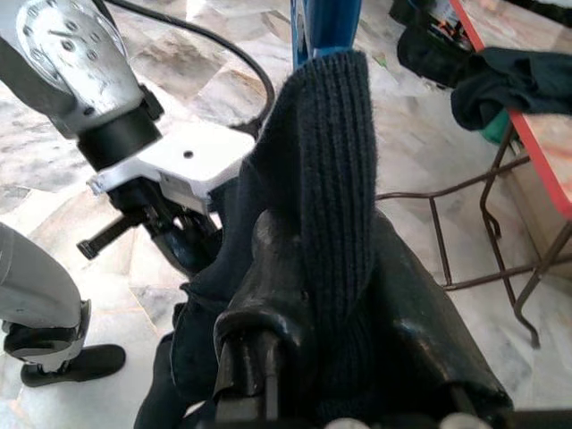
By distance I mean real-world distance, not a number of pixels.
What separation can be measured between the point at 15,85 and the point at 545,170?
1.897ft

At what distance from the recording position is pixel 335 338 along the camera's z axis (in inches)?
2.43

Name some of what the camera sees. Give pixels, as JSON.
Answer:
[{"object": "blue hook", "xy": [326, 27]}]

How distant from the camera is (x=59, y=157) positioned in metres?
1.009

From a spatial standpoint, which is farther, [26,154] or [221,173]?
[26,154]

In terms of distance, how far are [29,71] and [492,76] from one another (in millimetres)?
704

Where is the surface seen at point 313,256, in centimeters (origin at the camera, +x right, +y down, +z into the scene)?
(0.5, 0.8, 6.1)

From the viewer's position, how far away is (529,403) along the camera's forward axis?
985 mm

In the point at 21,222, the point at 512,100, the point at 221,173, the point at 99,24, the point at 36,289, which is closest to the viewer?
the point at 221,173

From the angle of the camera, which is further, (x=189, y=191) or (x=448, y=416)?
(x=189, y=191)

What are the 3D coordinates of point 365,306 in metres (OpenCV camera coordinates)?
(0.014, 0.017, 0.064)

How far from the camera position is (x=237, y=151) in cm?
18.3

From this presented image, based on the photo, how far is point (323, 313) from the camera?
61 mm

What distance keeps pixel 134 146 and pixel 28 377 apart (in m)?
0.769

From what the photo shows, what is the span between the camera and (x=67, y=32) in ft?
0.619

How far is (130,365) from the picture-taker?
80.1 centimetres

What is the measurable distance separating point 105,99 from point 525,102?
60.8 cm

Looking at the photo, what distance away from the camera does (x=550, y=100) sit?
565 mm
